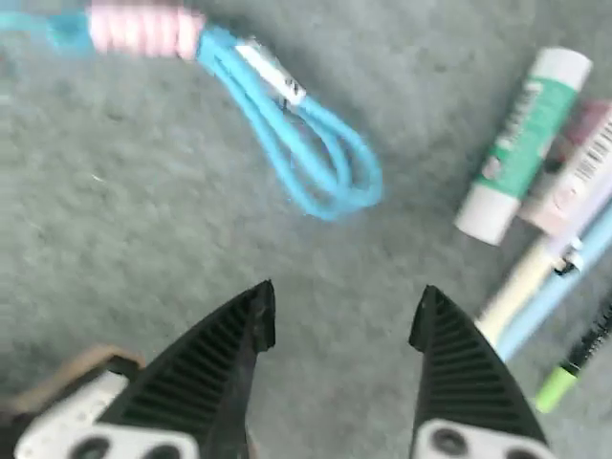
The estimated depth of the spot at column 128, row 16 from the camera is 0.164 metres.
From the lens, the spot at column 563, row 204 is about 0.189 metres away.
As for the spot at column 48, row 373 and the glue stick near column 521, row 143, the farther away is the spot at column 48, row 373.
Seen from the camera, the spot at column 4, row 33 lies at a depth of 0.166 metres.
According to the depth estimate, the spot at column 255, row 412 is 0.224 metres from the camera.
